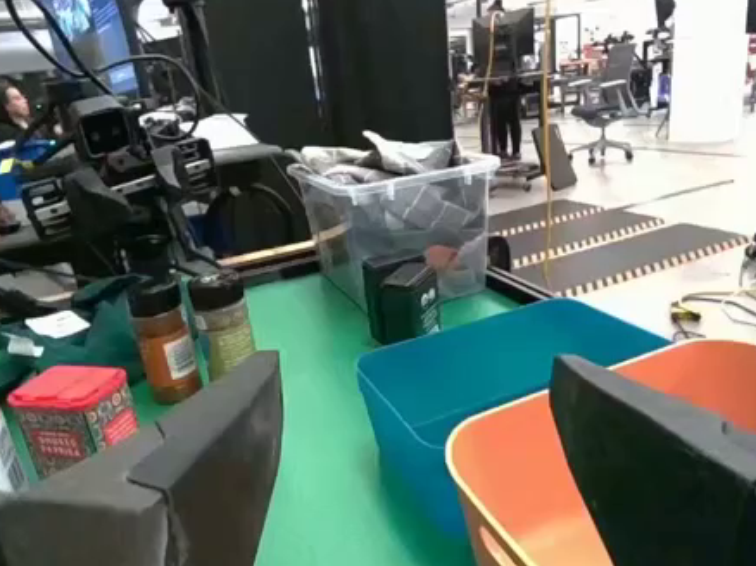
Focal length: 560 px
Operator: Placing a thin print of this photo face down on a lightbox and looking down through the paper, which side would the black cap at (216, 290) appear on: left or right?
Robot: right
Operator: Is the left half of the image free of the red-capped spice box at (75, 406)?
Robot: no
Operator: Want the red-capped spice box at (75, 406) farther from the image centre? Push it from which side, left or right?
Robot: right
